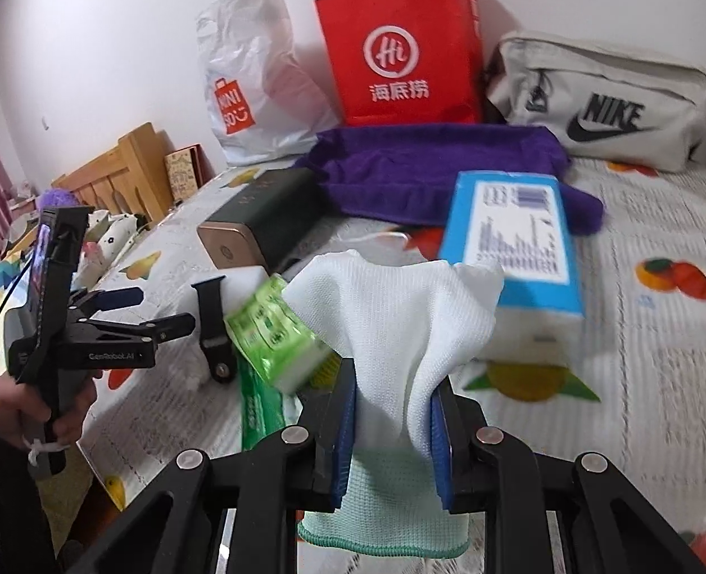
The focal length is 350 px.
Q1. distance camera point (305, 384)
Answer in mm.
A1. 209

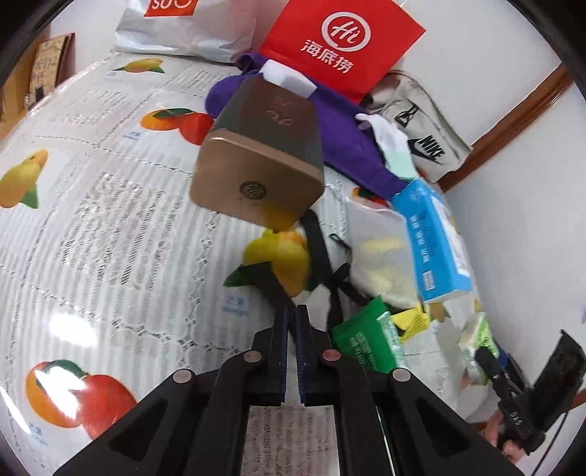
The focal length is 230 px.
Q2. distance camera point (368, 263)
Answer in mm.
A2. 176

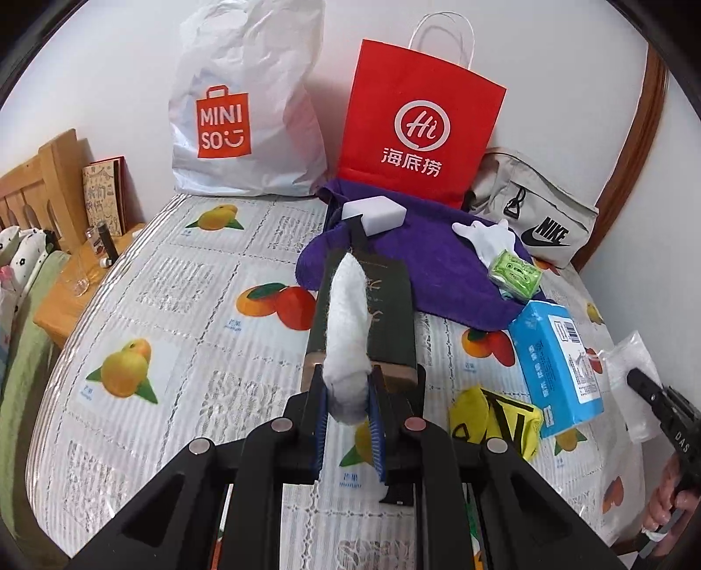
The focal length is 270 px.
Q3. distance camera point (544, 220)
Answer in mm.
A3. 397

